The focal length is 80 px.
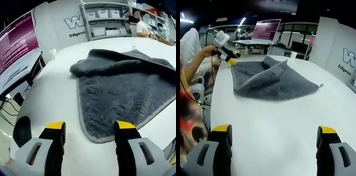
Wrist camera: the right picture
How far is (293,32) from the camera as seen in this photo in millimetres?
3333

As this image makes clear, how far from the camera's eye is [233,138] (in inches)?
4.45

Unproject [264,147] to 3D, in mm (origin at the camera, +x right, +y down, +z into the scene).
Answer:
(-7, 105, 109)

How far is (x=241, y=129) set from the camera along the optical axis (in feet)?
0.431

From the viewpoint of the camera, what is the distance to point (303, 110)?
0.195m

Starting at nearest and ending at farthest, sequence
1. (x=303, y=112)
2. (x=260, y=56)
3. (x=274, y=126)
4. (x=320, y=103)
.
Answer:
(x=274, y=126), (x=303, y=112), (x=320, y=103), (x=260, y=56)

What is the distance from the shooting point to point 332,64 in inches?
70.41

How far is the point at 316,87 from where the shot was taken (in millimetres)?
303

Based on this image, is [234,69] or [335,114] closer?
[335,114]

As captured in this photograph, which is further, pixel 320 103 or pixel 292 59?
pixel 292 59

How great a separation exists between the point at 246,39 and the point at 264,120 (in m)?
4.351

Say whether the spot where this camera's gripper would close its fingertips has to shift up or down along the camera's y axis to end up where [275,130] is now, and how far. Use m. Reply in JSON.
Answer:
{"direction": "down", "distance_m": 0.026}

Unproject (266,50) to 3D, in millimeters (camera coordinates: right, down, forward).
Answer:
(-25, -399, 762)

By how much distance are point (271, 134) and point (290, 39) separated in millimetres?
4747

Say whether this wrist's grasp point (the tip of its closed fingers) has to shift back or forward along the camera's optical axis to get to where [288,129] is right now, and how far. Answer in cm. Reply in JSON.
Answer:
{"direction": "forward", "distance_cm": 2.1}

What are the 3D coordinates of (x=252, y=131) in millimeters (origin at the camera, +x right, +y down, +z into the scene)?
(-31, 85, 134)

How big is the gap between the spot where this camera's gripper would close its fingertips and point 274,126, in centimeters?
3.2

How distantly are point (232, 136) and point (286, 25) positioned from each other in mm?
5447

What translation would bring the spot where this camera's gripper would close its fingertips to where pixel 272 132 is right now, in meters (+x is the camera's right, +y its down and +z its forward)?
(-0.010, 0.027, 0.012)

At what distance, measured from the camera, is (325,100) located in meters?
0.252

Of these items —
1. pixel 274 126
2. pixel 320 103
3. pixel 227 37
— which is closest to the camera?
pixel 274 126

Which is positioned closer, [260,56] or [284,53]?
[260,56]

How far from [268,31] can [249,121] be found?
2.346 feet

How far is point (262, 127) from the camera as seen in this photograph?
14.3 cm

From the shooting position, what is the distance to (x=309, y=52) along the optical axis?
2.233 meters

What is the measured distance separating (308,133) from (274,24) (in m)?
0.751

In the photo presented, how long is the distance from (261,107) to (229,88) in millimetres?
128
